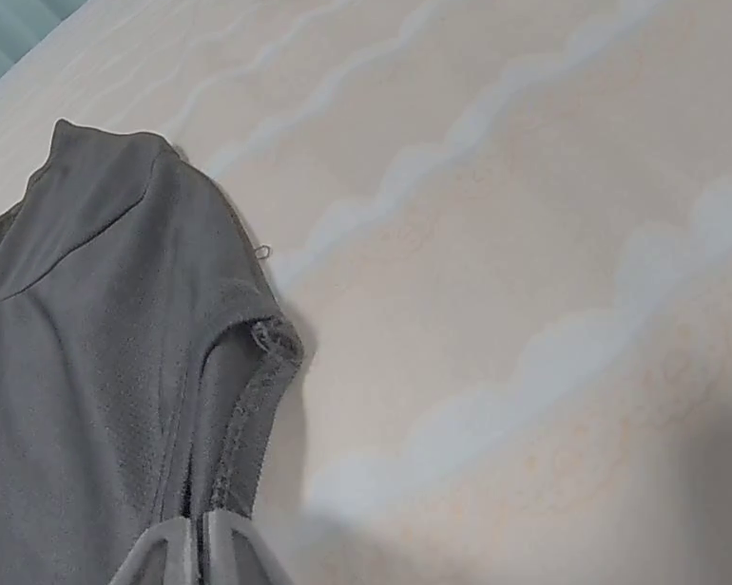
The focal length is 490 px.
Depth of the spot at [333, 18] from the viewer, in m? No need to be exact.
Roughly 0.25 m.

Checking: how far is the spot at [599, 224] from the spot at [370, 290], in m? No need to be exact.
Best guess: 0.06 m.

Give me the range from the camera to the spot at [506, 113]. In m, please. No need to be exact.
That's 0.16 m.

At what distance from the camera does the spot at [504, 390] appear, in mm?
I'd estimate 113 mm.

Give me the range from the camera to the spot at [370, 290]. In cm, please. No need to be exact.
Roughly 14 cm from the viewpoint.

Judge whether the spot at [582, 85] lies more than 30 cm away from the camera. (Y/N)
N.

